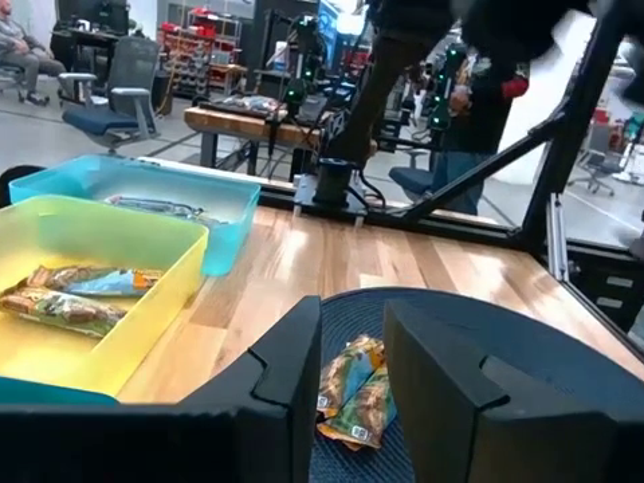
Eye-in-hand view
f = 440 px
The spot at pixel <120, 181> is how far from the spot at pixel <585, 93>? (in cm) No need to be exact.

around 76 cm

Depth to the spot at pixel <44, 336>, please. (in cm) No need to be exact.

around 37 cm

By how much does the camera's distance to the spot at pixel <234, 122> exceed its distance to the spot at pixel <122, 356>? (in cm) No need to be exact.

around 156 cm

Please tell me the depth of the spot at pixel <585, 93> as seen from the camera. (in cm) No need to be exact.

around 71 cm

